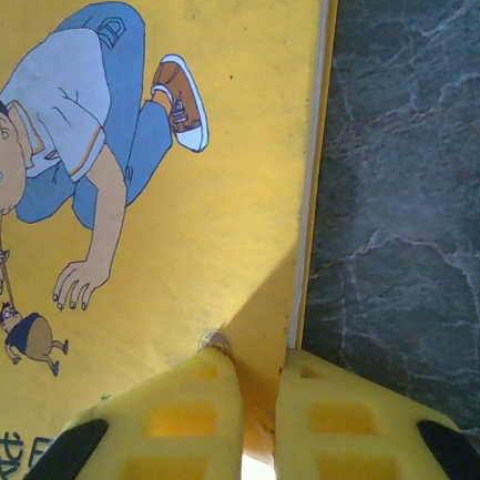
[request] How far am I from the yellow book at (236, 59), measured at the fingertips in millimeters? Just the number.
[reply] 66
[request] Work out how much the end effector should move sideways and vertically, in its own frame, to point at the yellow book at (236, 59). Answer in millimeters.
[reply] 5 left / 62 up
